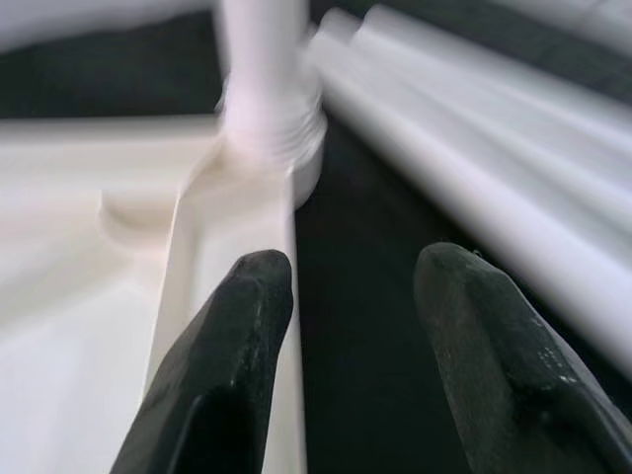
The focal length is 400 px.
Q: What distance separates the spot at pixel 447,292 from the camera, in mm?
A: 83 millimeters.
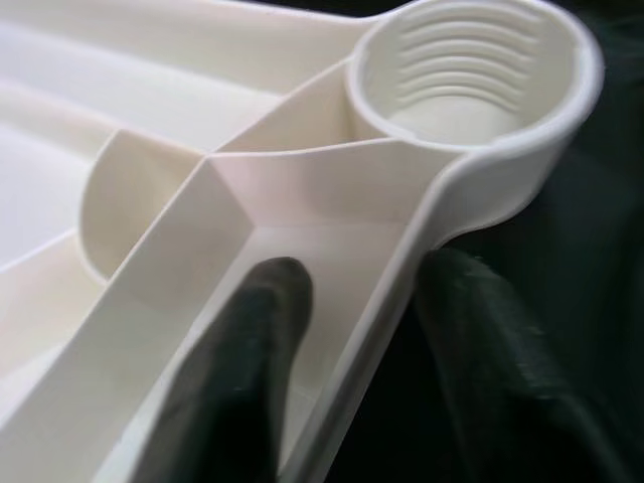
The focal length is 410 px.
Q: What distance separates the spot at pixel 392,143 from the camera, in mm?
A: 94 millimeters.
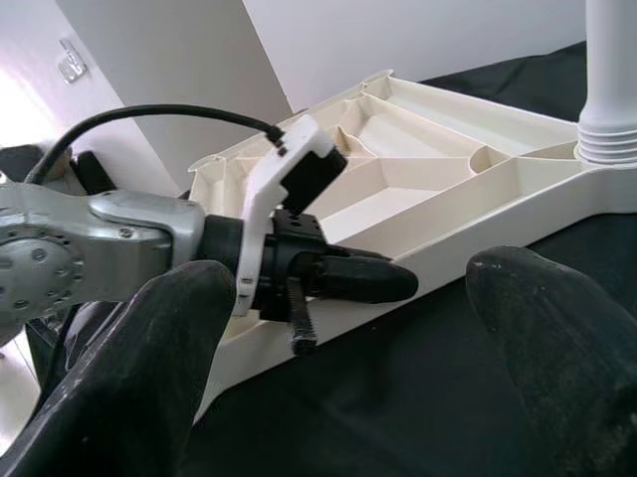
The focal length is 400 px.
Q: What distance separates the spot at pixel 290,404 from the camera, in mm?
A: 244 millimeters.
